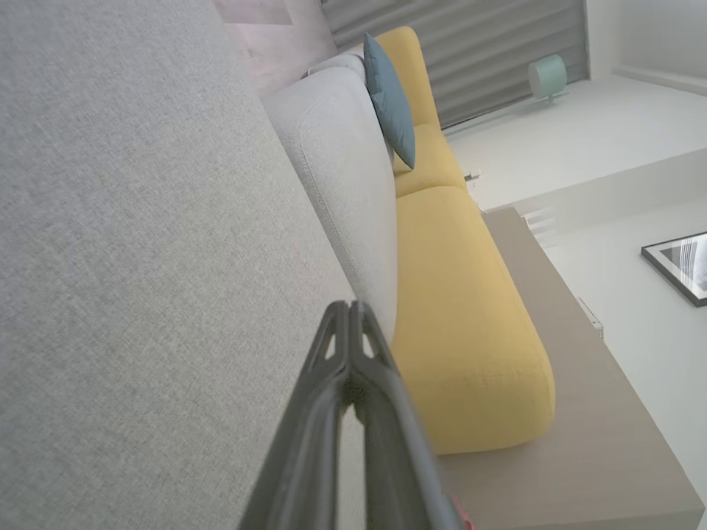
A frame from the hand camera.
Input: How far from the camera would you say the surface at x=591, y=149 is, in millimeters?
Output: Approx. 2127 mm.
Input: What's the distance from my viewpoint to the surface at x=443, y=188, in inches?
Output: Approx. 64.9 in.
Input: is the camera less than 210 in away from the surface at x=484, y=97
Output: Yes.
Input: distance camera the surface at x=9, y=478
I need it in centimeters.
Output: Approx. 10.8 cm.
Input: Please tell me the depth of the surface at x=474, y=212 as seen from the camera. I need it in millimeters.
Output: Approx. 1454 mm.
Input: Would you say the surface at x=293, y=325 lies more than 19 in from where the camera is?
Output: No.
